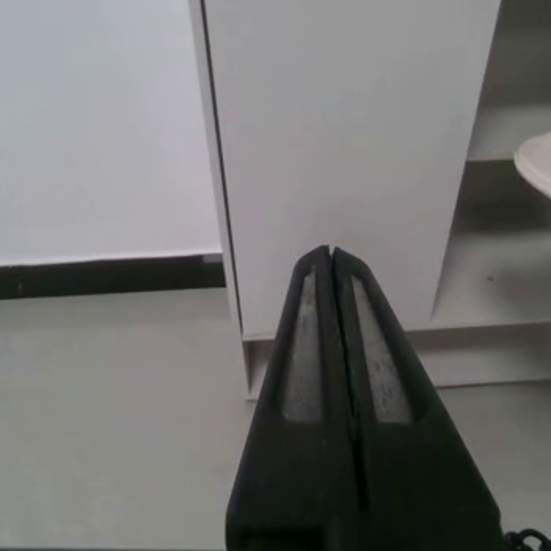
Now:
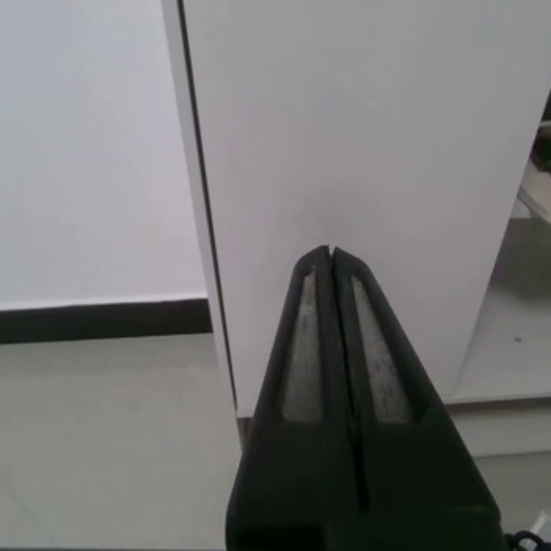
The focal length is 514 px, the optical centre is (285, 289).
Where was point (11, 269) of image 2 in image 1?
[41, 225]
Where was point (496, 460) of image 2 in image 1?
[469, 389]
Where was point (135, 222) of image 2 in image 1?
[152, 181]
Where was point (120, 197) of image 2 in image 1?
[139, 157]
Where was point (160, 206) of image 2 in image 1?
[174, 166]
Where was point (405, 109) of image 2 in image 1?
[377, 55]
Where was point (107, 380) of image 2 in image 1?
[126, 326]
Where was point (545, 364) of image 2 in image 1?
[511, 296]
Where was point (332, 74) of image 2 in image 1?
[319, 27]
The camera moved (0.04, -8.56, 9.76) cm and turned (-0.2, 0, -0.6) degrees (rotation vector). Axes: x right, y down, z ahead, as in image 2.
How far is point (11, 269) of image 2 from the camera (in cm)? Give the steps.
Match in image 1: (41, 225)
Lens distortion: small
Without the rotation = (41, 225) rotated by (0.2, 0, 0.6) degrees = (42, 221)
Disparity in y = 221 - 269 = -48 px
Pixels from centre = 221 - 289 = -68 px
Depth = (focal length * move down - pixels from centre * move ahead) / disparity = (514 * (-8.56) - (-68) * 9.76) / (-48) = (-4399.84 - (-663.68)) / (-48) = -3736.16 / (-48) = 77.8 cm
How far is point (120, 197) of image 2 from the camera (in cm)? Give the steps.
Match in image 1: (139, 157)
Lens distortion: small
Without the rotation = (139, 157) rotated by (0.2, 0, 0.6) degrees = (140, 154)
Disparity in y = 154 - 197 = -43 px
Pixels from centre = 154 - 289 = -135 px
Depth = (focal length * move down - pixels from centre * move ahead) / disparity = (514 * (-8.56) - (-135) * 9.76) / (-43) = (-4399.84 - (-1317.6)) / (-43) = -3082.24 / (-43) = 71.7 cm
